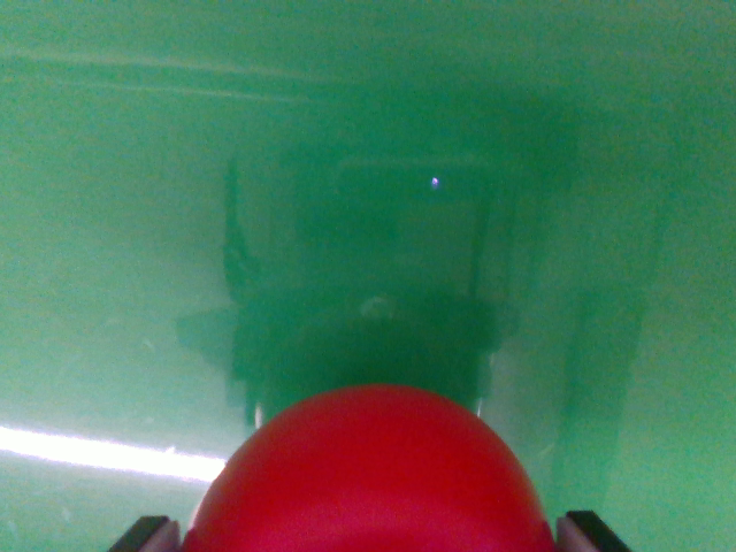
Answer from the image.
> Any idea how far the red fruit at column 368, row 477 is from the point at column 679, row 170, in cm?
roughly 11.4 cm
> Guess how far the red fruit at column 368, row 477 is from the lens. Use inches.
roughly 5.1 in
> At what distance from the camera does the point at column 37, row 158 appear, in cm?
roughly 17.5 cm
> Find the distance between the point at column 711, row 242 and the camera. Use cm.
roughly 18.5 cm
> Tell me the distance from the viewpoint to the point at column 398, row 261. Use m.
roughly 0.182 m
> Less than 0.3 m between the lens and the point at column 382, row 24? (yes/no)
yes
